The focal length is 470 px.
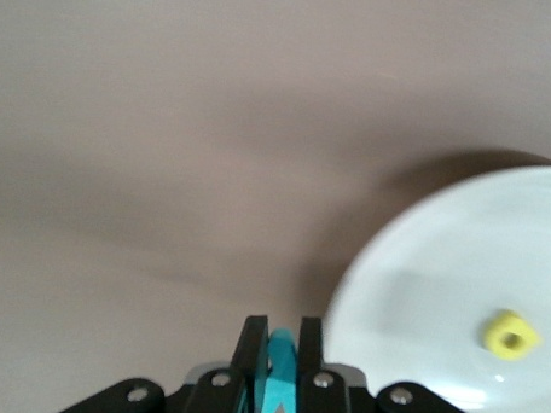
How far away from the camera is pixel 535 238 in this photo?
0.23 m

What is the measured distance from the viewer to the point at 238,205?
23.9 centimetres

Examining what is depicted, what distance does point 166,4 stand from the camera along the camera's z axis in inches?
8.06

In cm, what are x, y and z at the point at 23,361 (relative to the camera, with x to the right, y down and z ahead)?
(-14.3, 8.8, 28.6)

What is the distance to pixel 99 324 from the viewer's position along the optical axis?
27.2 cm

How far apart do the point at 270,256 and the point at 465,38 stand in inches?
5.66

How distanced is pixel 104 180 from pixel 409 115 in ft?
0.50

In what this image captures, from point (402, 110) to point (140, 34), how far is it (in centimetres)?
12.5

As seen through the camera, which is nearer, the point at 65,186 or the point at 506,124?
the point at 506,124

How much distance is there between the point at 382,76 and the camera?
0.687ft

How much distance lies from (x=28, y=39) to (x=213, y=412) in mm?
188

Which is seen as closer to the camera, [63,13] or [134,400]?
[134,400]

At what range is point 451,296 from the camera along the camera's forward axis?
0.24 metres

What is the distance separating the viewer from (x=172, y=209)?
0.24m

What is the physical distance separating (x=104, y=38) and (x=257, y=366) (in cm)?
16.0

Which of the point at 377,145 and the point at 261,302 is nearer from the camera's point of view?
the point at 377,145

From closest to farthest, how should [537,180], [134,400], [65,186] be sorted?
1. [134,400]
2. [537,180]
3. [65,186]

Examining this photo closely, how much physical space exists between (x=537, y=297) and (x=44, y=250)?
0.863ft

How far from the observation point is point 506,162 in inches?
8.67

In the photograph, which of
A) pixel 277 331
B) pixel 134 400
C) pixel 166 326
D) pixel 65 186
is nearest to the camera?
pixel 134 400

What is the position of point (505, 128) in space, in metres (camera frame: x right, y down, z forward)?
(0.111, -0.037, 0.214)

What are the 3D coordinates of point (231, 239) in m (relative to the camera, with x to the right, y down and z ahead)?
(-0.022, 0.017, 0.247)

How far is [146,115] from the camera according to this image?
22.5cm
